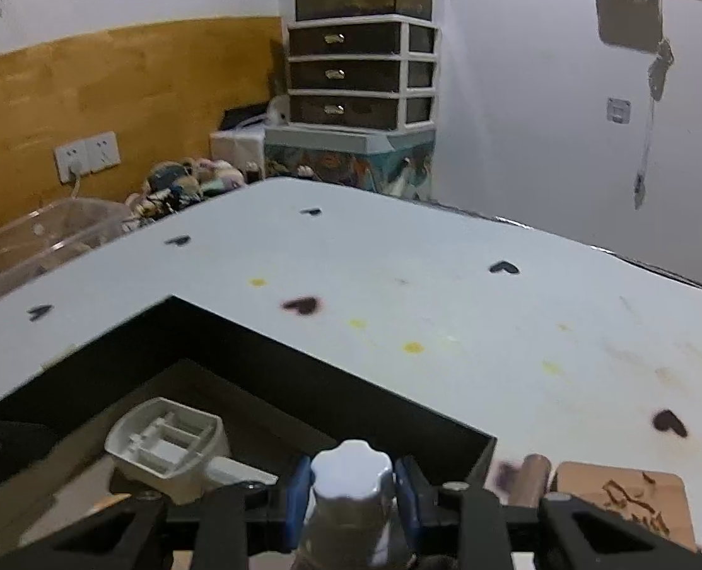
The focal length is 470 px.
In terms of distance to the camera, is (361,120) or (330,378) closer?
(330,378)

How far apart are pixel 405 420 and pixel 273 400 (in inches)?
3.27

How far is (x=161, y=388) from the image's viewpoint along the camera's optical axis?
0.263m

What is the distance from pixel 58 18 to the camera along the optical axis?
81.6cm

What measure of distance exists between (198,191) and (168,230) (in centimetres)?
55.4

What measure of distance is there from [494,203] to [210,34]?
0.929 m

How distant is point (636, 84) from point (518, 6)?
33.2 centimetres

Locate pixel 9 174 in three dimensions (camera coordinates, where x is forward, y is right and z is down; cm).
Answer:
(84.3, -77.2, -28.2)

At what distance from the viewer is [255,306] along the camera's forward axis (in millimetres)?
386

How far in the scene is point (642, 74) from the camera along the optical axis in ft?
2.732

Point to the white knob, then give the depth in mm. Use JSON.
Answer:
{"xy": [352, 473], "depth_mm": 115}

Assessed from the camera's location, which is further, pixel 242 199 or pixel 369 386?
pixel 242 199

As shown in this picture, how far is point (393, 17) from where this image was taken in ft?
3.062

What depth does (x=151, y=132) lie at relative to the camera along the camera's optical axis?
1.129m

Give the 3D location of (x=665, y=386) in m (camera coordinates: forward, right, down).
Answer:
(0.281, 0.230, 0.066)

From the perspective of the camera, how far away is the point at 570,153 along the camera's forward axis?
1020 millimetres

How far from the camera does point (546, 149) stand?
105.3cm

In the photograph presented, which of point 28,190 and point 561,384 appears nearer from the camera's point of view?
point 561,384
